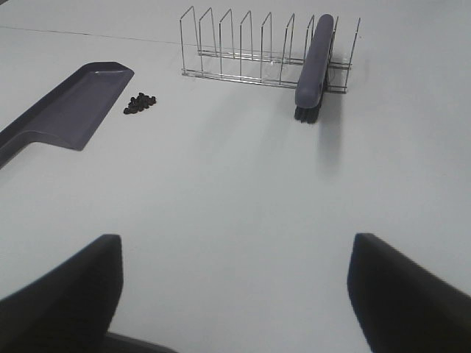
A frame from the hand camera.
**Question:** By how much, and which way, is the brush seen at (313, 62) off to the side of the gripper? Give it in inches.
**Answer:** 4.3 to the right

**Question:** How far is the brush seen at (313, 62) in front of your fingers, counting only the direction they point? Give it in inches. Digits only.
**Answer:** 15.5

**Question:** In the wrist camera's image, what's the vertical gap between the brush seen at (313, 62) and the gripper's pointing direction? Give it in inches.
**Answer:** 1.0 up

